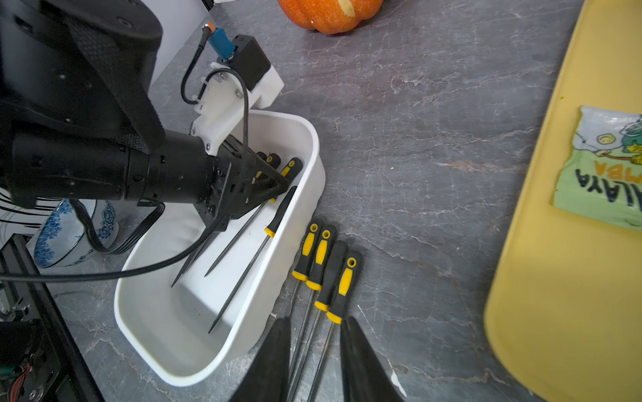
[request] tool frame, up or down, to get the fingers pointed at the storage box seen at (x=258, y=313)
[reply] down
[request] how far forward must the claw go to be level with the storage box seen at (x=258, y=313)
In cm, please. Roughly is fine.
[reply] 7 centimetres
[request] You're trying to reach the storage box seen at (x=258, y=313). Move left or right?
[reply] left
